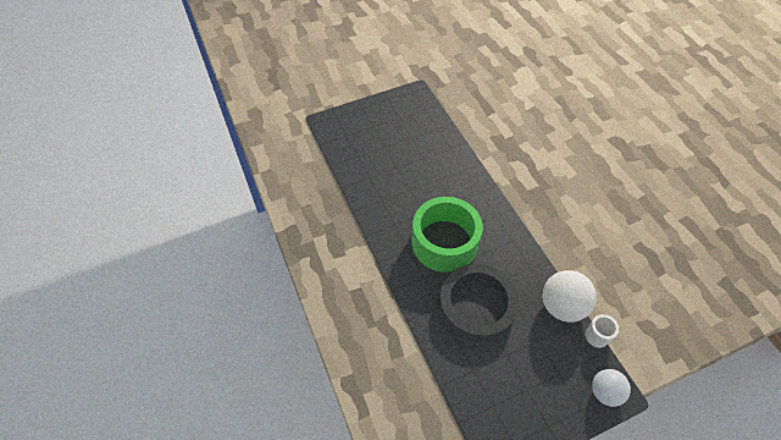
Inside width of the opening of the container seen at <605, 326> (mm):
26mm
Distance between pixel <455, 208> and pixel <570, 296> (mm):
201mm
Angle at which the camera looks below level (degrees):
57 deg
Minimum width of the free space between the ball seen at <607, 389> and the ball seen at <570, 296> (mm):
66mm
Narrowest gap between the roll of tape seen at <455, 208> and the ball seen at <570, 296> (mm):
103mm
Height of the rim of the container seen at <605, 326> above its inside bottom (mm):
30mm
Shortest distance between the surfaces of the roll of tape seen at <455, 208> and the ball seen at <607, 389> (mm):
217mm
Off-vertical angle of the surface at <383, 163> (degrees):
90 deg
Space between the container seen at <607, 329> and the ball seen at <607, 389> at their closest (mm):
36mm
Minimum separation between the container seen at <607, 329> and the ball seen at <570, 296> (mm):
7mm
